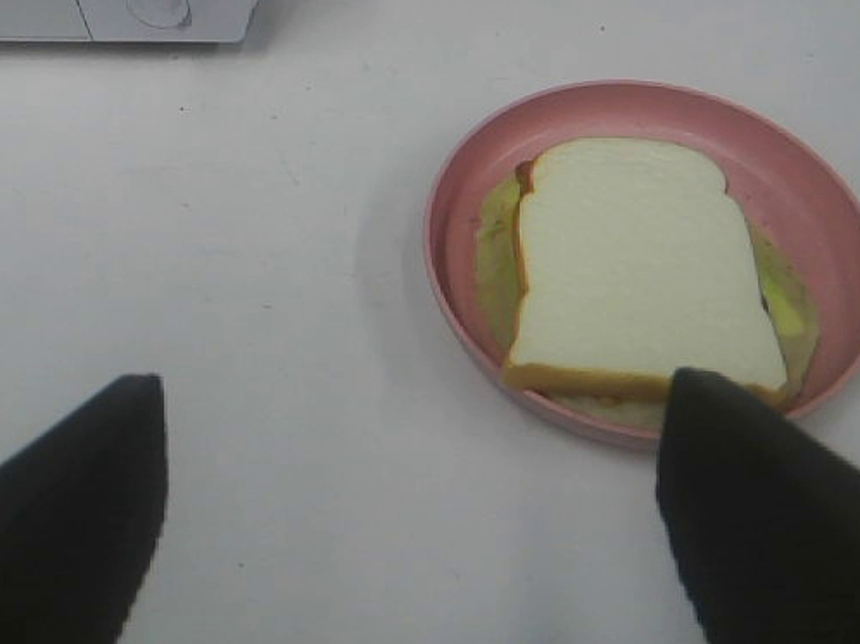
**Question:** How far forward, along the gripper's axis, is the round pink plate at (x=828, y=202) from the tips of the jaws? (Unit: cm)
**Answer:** 29 centimeters

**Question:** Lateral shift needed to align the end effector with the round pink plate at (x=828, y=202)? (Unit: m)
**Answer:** right 0.21 meters

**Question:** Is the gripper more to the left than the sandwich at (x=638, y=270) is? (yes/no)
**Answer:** yes

